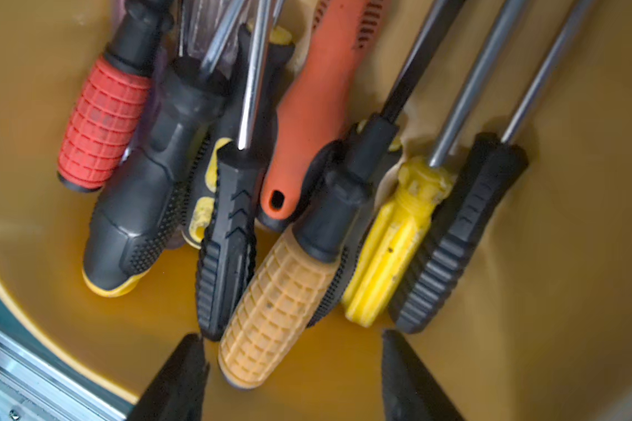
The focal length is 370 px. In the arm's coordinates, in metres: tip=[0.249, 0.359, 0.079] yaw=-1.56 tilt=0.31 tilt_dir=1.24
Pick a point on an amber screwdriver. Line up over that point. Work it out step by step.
Amber screwdriver: pixel (277, 314)
Going straight down, the gripper lands at: (303, 316)
Offset right in the image ≈ -0.007 m
Offset up in the image ≈ 0.000 m
Image right, in the arm's axes = (cos(yaw), sin(yaw)) = (cos(-1.56), sin(-1.56)) = (0.011, -1.000)
Image up, in the arm's axes = (-sin(yaw), cos(yaw)) = (1.000, 0.011)
Move = offset right · image right + offset up · image up = -0.007 · (0.011, -1.000) + 0.000 · (1.000, 0.011) = (0.000, 0.007) m
New position = tip + move = (0.249, 0.359) + (0.000, 0.007) = (0.249, 0.366) m
Distance to move = √(0.000² + 0.007²) = 0.007 m
Lined up already (within 0.02 m)? 0.007 < 0.02, so yes
